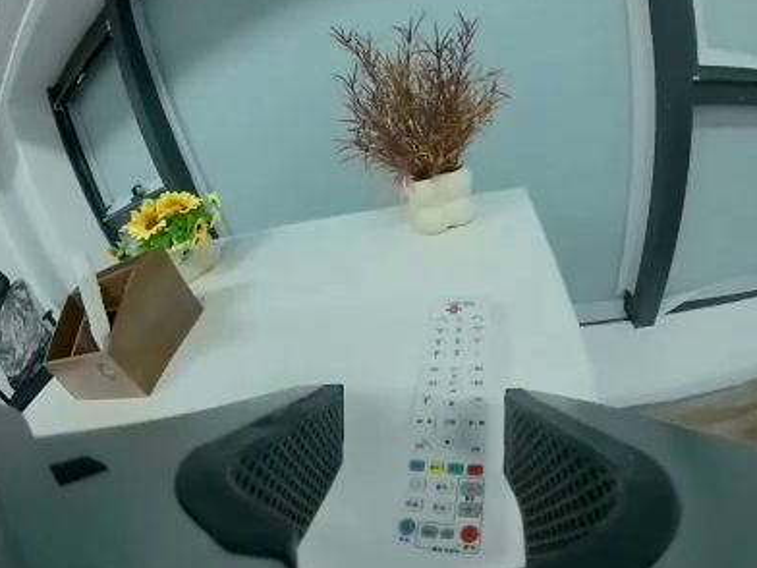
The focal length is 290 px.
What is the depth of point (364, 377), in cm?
21.5
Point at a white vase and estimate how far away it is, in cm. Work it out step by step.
Pixel: (443, 201)
Endpoints: (408, 212), (471, 194)
Size in pixels = √((471 − 408)² + (212 − 194)²) = 66 px
True size ≈ 8.9 cm
Distance = focal length × true size ÷ size in pixels = 290 × 8.9 ÷ 66 = 39.1 cm
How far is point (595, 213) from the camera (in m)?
0.812
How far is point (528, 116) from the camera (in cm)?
71.7
